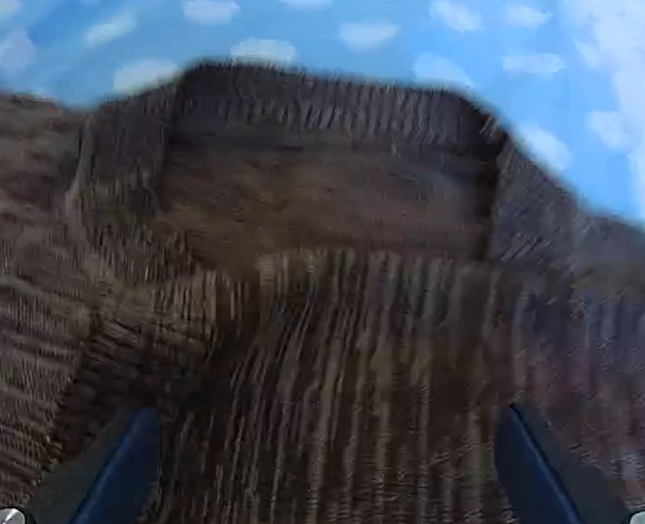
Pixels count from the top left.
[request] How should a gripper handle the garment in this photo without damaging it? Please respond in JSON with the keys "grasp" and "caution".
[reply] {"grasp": "Pinch a gathered fold of the fabric gently and lift slowly.", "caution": "Avoid snagging or stretching the fabric, particularly around the neckline."}
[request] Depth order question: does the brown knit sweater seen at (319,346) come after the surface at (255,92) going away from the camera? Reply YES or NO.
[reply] NO.
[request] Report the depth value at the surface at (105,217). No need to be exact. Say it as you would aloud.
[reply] Six inches.
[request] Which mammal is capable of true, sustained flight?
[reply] The bat
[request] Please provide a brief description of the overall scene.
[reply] A dark brown knitted garment is spread out with its neckline facing the top of the view, resting on a light blue fabric-like surface with whitish spots. Two dark gripper fingers are visible at the lower left and lower right. The image is somewhat blurred.
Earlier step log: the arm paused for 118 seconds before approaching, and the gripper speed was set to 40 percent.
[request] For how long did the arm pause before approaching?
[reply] The arm paused for 118 seconds before approaching.
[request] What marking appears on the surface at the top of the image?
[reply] The surface is marked with pale, whitish spots.
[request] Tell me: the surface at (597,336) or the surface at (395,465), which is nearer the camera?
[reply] The surface at (395,465).
